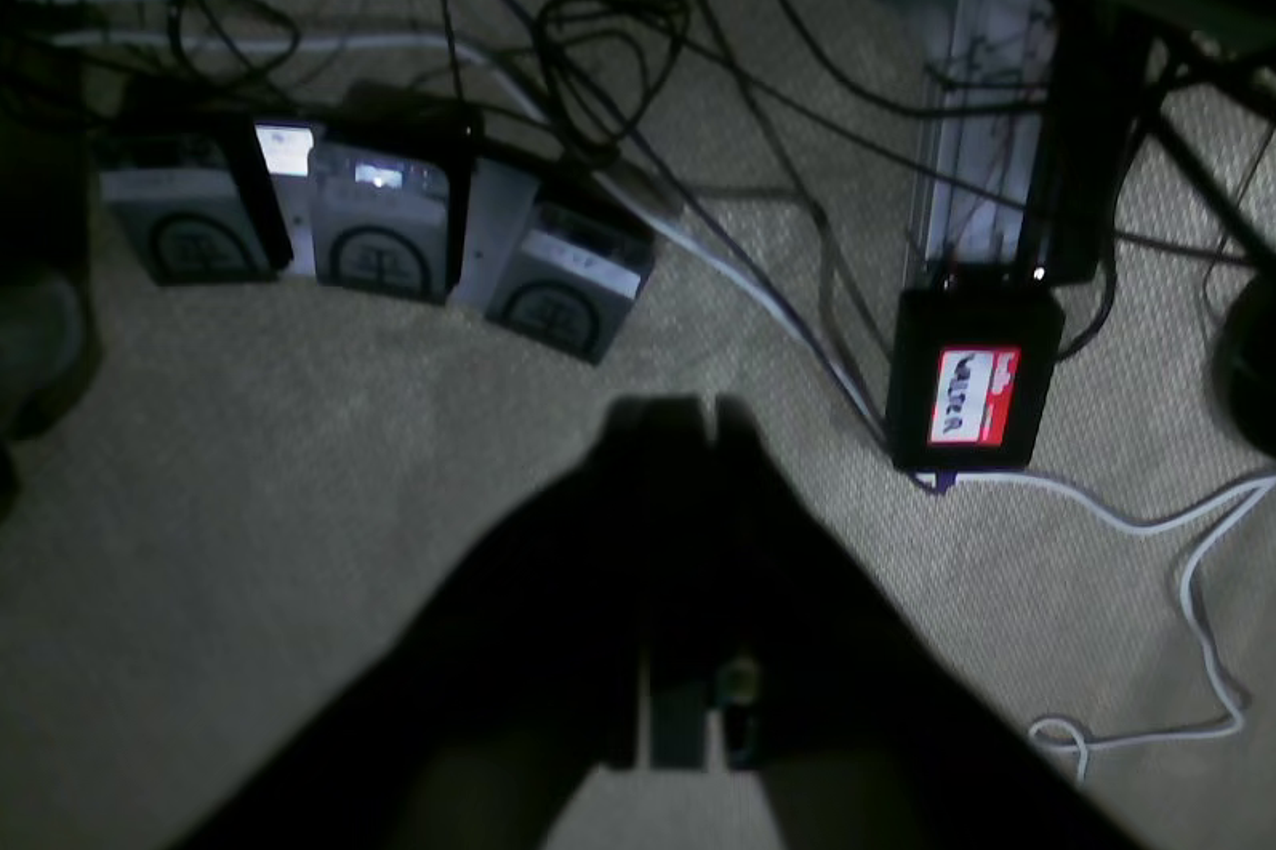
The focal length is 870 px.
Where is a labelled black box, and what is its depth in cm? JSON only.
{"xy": [972, 383], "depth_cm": 57.6}
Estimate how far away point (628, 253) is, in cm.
58.5
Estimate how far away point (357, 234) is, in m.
0.57
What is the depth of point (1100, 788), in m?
1.03
